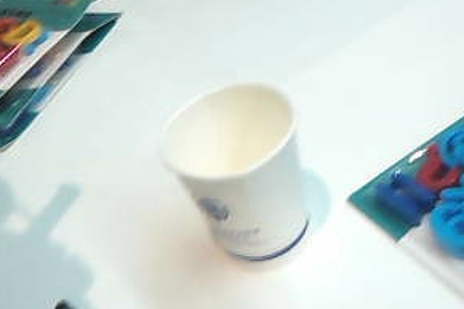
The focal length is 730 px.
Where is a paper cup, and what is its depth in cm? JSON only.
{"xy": [228, 146], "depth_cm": 41.6}
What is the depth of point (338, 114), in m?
0.491
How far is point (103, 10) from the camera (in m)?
0.703
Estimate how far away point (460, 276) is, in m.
0.371
